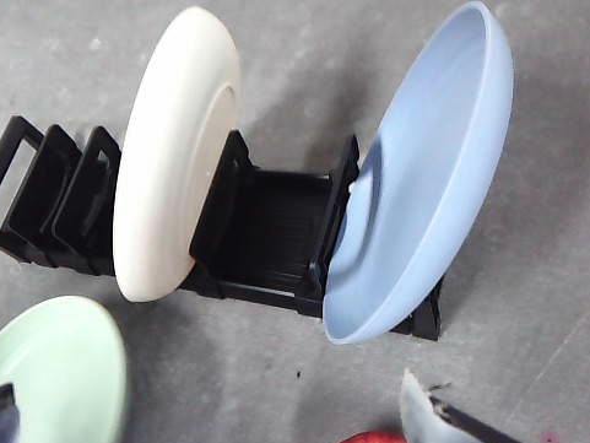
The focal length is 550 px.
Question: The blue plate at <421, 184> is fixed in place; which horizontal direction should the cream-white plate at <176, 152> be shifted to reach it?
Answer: right

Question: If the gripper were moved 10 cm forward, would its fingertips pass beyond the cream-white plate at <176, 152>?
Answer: No.

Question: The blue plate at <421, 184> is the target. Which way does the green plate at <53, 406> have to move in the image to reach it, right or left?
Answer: right

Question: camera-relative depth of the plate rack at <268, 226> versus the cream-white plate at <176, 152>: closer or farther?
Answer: farther

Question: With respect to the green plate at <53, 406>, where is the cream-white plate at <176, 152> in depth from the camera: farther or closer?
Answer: closer

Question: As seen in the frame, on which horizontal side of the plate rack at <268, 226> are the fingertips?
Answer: left

